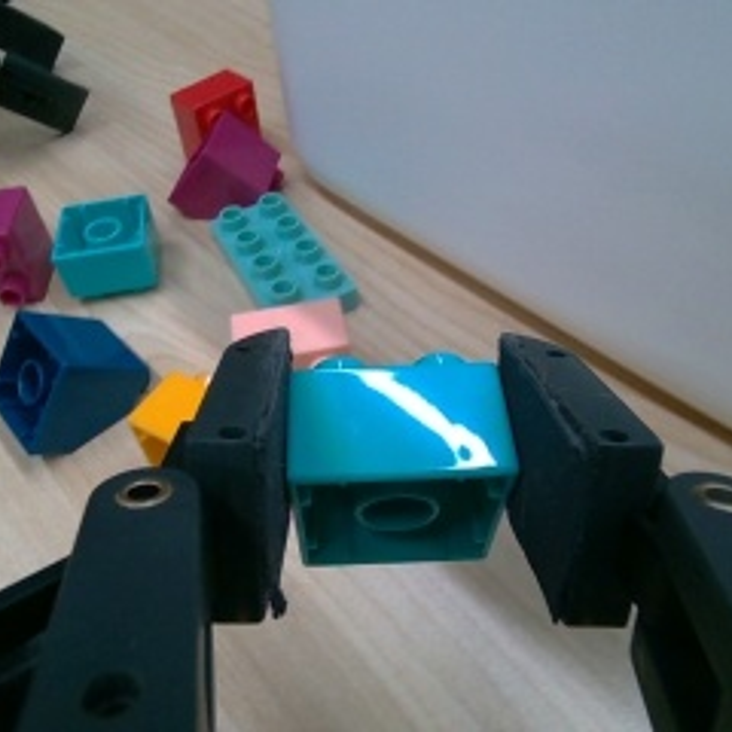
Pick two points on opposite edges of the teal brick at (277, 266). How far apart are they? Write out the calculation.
True size ≈ 3.2 cm
Endpoints: (247, 291), (316, 236)
Size in the image = √((316 − 247)² + (291 − 236)²) = 88 px
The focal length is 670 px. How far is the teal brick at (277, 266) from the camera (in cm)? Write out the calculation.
Depth = focal length × true size ÷ size in the image = 670 × 3.2 ÷ 88 = 24.4 cm
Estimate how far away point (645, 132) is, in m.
0.143
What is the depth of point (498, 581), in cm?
16.3
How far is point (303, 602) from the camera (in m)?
0.163
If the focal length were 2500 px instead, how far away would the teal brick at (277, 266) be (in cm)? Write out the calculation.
Depth = focal length × true size ÷ size in the image = 2500 × 3.2 ÷ 88 = 90.9 cm
